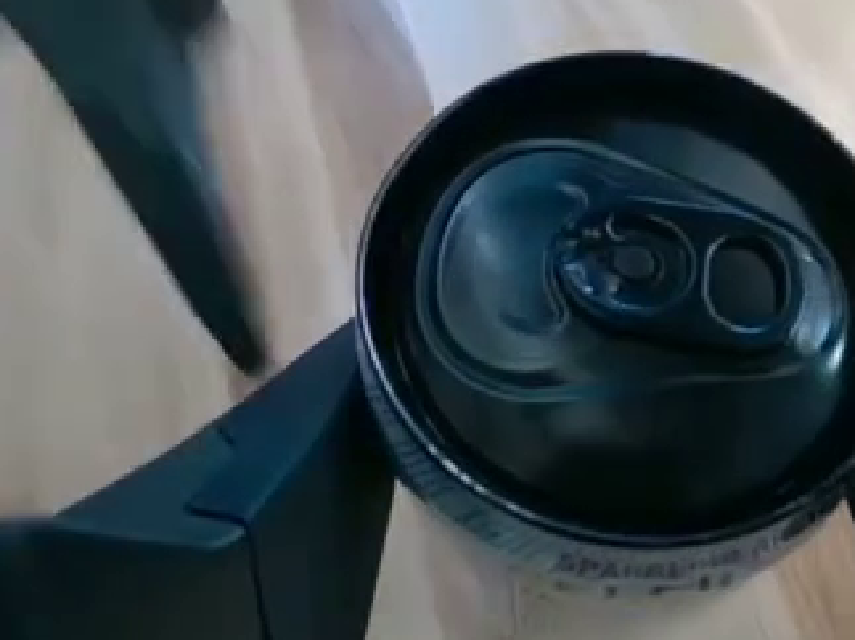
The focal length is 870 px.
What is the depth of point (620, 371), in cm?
8.8
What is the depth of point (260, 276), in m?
0.286
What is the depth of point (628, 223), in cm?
9.5
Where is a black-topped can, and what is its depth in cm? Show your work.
Location: (639, 289)
Edges: (491, 552), (758, 89)
Size in pixels = sqrt((758 - 491)**2 + (552 - 89)**2) = 534 px
Actual size ~ 5.9 cm
Depth = focal length * actual size / size in pixels = 870 * 5.9 / 534 = 9.6 cm
